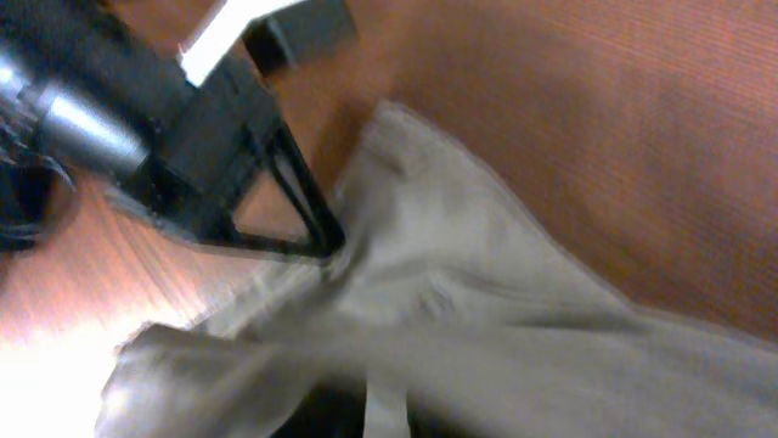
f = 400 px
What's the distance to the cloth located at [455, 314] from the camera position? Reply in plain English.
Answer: Roughly 18.5 centimeters from the viewpoint.
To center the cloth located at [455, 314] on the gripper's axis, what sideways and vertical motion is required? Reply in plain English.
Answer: Go 3.2 centimeters right and 4.7 centimeters down.
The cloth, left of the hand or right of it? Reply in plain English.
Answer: I'd say right.
